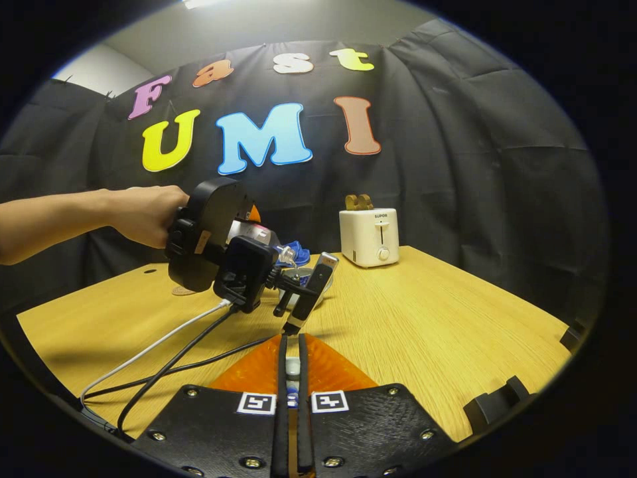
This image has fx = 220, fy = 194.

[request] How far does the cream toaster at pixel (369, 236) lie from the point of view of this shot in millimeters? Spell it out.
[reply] five hundred twenty-five millimetres
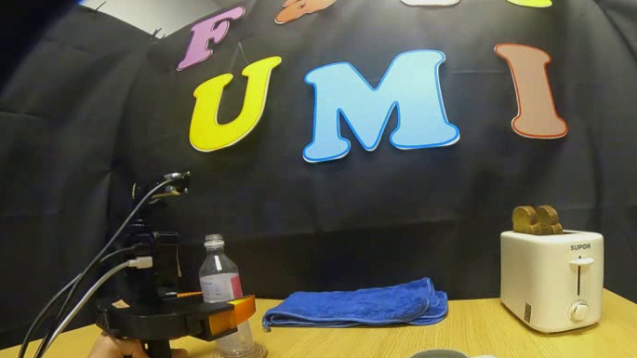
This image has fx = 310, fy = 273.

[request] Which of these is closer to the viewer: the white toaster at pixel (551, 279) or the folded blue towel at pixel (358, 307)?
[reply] the white toaster
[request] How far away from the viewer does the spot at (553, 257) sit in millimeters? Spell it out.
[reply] two hundred eighty-eight millimetres
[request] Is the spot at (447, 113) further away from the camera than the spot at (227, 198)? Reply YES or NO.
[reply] NO
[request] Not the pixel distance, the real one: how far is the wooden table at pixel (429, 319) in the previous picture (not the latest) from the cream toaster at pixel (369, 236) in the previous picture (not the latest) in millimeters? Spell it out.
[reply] three hundred four millimetres
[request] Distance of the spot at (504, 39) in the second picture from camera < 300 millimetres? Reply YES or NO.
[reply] NO
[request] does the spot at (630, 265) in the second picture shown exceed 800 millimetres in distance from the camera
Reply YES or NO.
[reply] NO
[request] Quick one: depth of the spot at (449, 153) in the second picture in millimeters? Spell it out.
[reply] five hundred eighty-two millimetres
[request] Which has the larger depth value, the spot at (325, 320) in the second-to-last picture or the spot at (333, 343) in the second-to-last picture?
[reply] the spot at (325, 320) in the second-to-last picture
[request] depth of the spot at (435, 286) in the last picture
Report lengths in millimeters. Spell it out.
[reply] five hundred forty-eight millimetres
